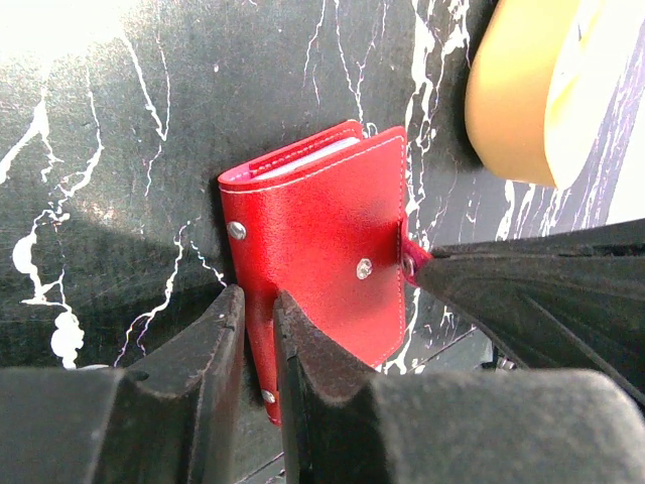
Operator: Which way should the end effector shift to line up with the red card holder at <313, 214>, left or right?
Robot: right
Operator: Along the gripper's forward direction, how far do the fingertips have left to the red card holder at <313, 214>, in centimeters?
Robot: 1.9
